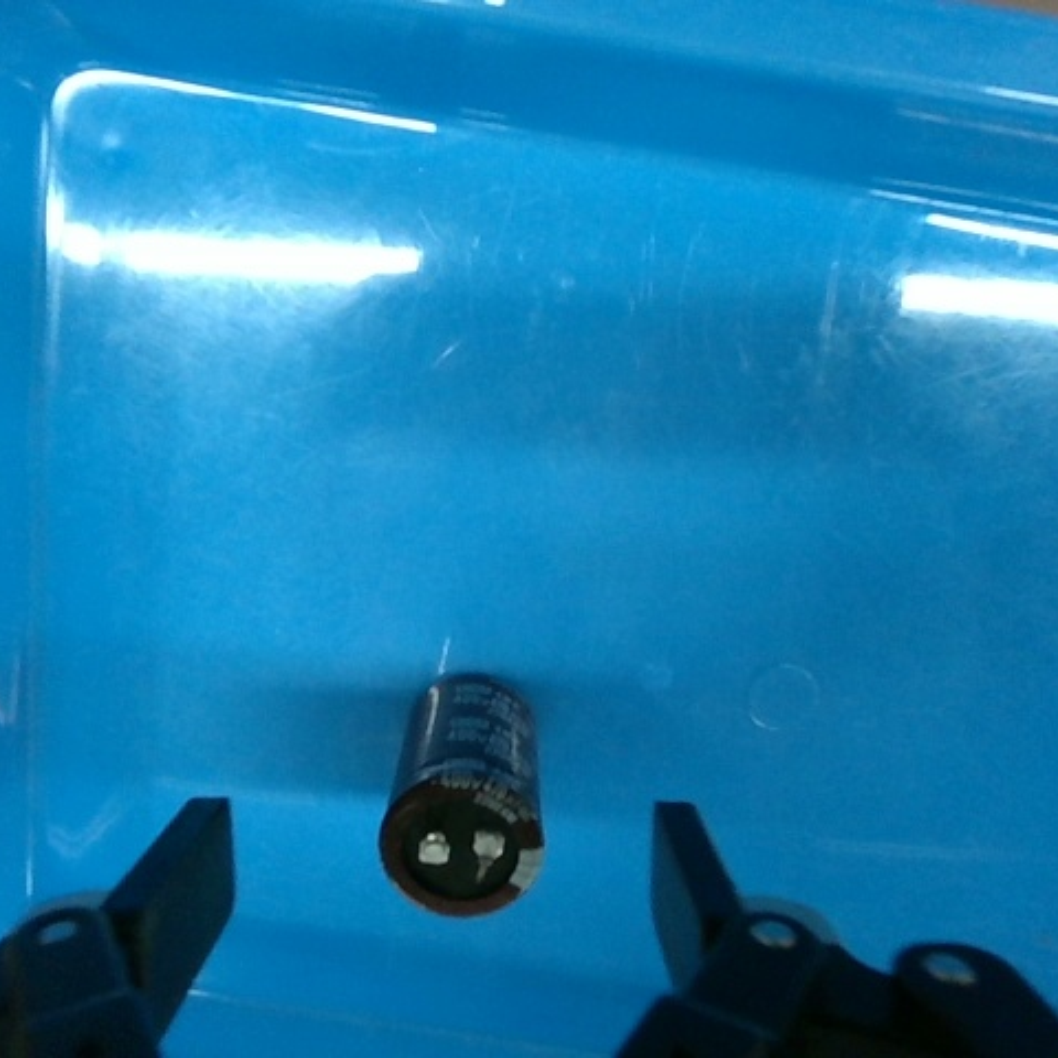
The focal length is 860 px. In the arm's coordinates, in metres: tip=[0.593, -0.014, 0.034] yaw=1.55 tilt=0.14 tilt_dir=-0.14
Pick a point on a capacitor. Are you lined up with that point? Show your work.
Capacitor: at (468, 790)
Going straight down, the gripper lands at: (440, 861)
Offset right in the image ≈ 0.007 m
Offset up in the image ≈ 0.019 m
Image right, in the arm's axes = (cos(yaw), sin(yaw)) = (cos(1.55), sin(1.55)) = (0.021, 1.000)
Image up, in the arm's axes = (-sin(yaw), cos(yaw)) = (-1.000, 0.021)
Move = offset right · image right + offset up · image up = 0.007 · (0.021, 1.000) + 0.019 · (-1.000, 0.021) = (-0.019, 0.007) m
Goal = tip + move = (0.593, -0.014) + (-0.019, 0.007) = (0.574, -0.007) m
Distance to move = √((-0.019)² + 0.007²) = 0.02025 m
Lined up (within 0.02 m)? 0.02025 ≥ 0.02, so no
